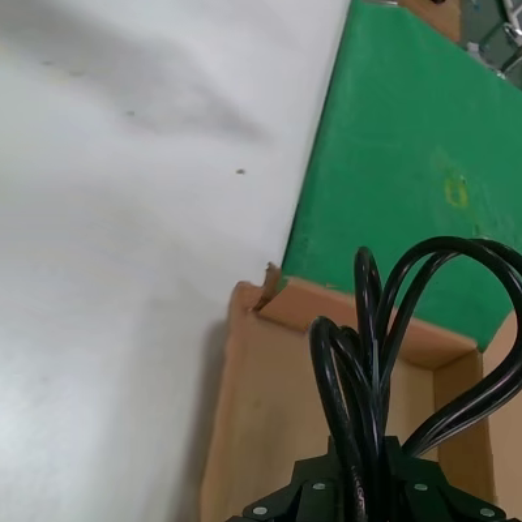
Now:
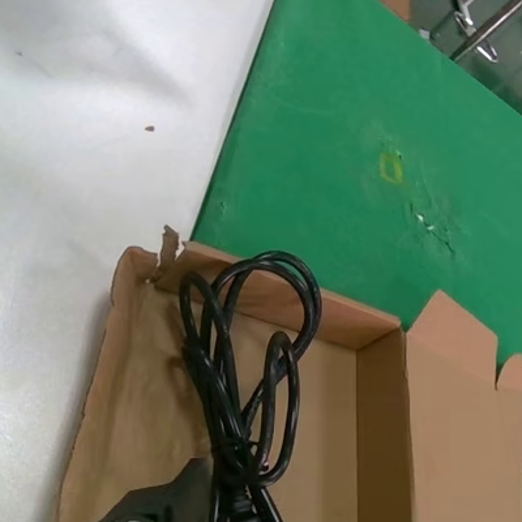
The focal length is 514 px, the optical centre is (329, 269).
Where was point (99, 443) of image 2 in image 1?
[221, 456]
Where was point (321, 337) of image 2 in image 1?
[403, 358]
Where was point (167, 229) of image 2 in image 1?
[270, 265]
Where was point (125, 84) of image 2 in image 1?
[218, 132]
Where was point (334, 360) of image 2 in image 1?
[413, 379]
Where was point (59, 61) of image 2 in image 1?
[163, 117]
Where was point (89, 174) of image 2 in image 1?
[193, 216]
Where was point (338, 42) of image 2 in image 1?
[401, 75]
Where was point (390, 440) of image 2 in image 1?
[471, 455]
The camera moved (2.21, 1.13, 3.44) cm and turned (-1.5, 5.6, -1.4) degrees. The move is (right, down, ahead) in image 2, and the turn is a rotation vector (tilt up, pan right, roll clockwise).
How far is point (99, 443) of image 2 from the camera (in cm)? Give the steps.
Same point in image 1: (221, 456)
Lens distortion: small
Without the rotation = (221, 456) rotated by (1.5, -5.6, 1.4) degrees = (164, 442)
Parallax in x = 164 - 99 = 65 px
Pixels from centre = 164 - 329 = -165 px
Depth = (focal length * move right - pixels from centre * move ahead) / parallax = (514 * 2.21 - (-165) * 3.44) / 65 = (1135.94 - (-567.6)) / 65 = 1703.54 / 65 = 26.2 cm
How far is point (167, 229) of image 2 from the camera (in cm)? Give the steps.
Same point in image 1: (270, 265)
Lens distortion: small
Without the rotation = (270, 265) rotated by (1.5, -5.6, 1.4) degrees = (219, 249)
Parallax in x = 219 - 167 = 52 px
Pixels from centre = 219 - 329 = -110 px
Depth = (focal length * move right - pixels from centre * move ahead) / parallax = (514 * 2.21 - (-110) * 3.44) / 52 = (1135.94 - (-378.4)) / 52 = 1514.34 / 52 = 29.1 cm
